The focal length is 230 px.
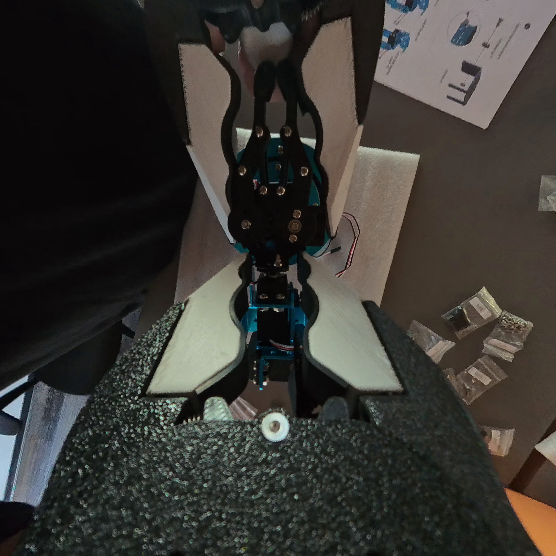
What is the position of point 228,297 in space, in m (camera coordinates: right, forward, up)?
(-0.020, 0.096, -0.008)

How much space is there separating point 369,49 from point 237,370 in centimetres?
14.3

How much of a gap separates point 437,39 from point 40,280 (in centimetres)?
46.5

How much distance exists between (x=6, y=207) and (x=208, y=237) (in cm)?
19.1

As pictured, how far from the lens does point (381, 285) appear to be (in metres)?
0.306

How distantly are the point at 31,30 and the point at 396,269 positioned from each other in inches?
14.17

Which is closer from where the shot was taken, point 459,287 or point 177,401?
point 177,401

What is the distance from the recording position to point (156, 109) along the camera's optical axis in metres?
0.224

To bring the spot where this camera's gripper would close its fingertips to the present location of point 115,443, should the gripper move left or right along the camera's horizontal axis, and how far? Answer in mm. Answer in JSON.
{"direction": "left", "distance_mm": 36}

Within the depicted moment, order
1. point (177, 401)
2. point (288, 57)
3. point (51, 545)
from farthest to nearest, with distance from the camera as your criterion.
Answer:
point (288, 57)
point (177, 401)
point (51, 545)

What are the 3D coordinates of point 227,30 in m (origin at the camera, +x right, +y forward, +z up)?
(-0.023, 0.106, 0.113)

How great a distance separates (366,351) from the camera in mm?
73

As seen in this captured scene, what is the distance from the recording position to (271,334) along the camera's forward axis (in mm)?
146

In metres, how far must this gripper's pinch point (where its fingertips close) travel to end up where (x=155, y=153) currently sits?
0.189

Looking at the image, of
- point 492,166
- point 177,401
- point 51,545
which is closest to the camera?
point 51,545

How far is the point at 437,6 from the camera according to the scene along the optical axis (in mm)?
257

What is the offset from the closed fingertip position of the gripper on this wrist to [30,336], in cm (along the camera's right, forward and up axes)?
(-22.0, 5.5, -6.8)

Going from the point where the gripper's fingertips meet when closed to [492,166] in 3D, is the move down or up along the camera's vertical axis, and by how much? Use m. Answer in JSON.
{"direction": "up", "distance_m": 0.115}

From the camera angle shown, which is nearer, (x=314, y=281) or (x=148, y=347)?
(x=148, y=347)

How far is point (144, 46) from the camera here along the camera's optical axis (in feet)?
0.634

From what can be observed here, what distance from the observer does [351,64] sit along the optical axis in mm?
106

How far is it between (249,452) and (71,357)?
146.4 cm

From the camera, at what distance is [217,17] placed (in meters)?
0.107

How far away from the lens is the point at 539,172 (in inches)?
10.62

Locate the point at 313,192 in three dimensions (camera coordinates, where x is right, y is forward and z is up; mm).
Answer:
(23, 151, 56)

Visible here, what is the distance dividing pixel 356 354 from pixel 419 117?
32.8 cm
